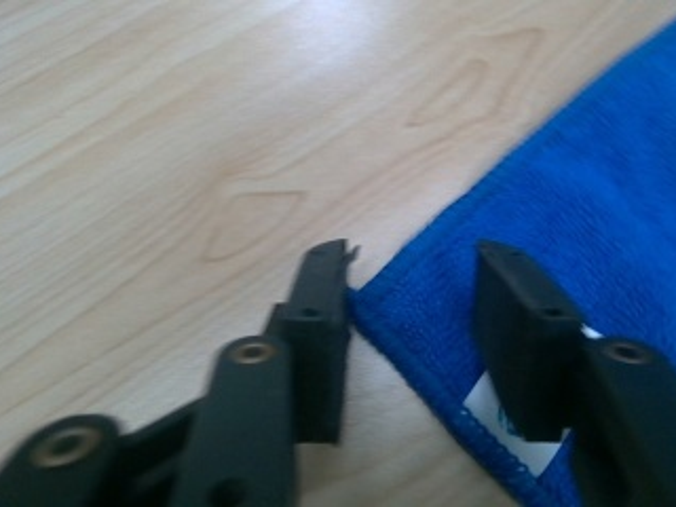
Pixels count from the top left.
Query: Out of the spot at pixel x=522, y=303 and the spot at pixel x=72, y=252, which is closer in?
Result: It looks like the spot at pixel x=522, y=303 is nearer.
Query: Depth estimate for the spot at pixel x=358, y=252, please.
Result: Close to 119 millimetres.
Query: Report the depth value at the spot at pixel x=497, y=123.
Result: Its depth is about 134 millimetres.
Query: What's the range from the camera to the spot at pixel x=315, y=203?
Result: The spot at pixel x=315, y=203 sits about 126 millimetres away.
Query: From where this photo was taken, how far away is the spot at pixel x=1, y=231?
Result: It's 127 millimetres away.
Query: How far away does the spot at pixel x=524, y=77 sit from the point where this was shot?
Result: About 141 millimetres.
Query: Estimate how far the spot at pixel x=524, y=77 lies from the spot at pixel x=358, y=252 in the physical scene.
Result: Just about 81 millimetres.
